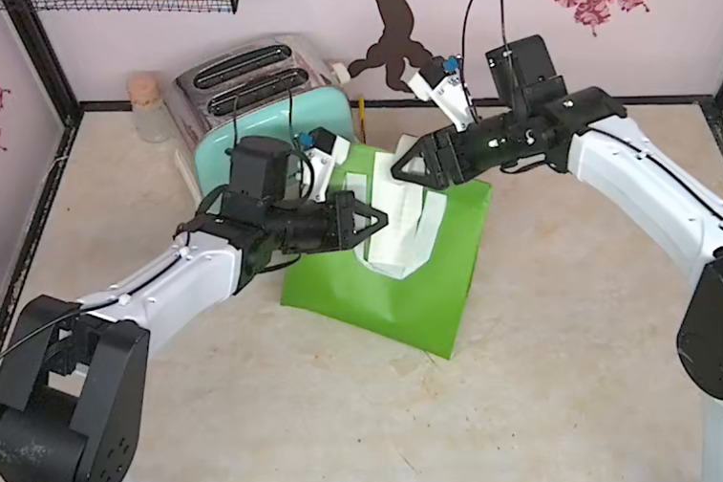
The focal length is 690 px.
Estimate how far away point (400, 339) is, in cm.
89.8
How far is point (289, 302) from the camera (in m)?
0.930
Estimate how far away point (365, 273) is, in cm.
87.6
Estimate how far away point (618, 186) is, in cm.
62.1
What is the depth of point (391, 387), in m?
0.908
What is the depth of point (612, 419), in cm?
88.0
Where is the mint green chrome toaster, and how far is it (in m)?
(282, 86), 1.004 m
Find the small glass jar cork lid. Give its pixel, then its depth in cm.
(147, 89), 110.5 cm
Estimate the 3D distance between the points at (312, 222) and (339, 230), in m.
0.033
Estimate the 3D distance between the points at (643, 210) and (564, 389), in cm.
39.6
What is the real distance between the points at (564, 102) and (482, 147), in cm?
12.0
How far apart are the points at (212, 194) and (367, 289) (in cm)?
25.1
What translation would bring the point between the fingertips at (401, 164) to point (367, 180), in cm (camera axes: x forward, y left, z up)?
0.0, 4.3, -1.9
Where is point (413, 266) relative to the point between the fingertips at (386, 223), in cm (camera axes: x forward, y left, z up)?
-1.3, -3.3, -5.2
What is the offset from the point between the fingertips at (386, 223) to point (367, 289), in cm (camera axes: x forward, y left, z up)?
0.5, 2.4, -8.4
